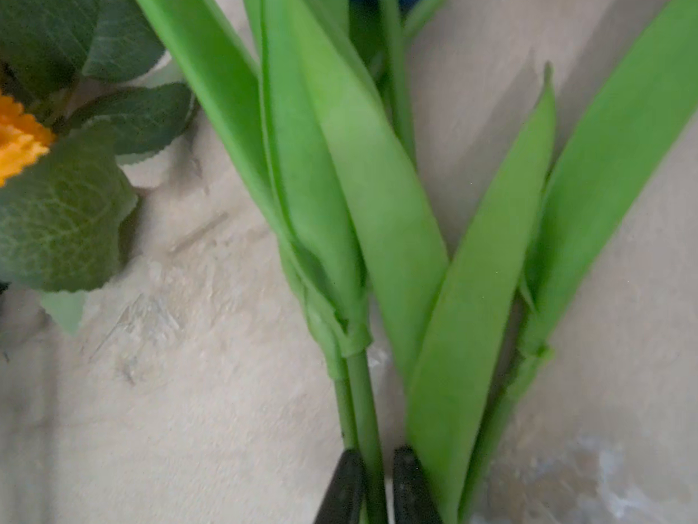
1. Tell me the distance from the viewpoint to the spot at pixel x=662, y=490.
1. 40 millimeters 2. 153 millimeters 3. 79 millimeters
3.
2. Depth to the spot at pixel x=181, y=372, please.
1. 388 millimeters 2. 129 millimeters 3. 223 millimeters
2.
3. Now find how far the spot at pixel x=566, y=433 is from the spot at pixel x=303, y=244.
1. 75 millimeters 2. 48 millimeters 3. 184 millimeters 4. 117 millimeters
1.
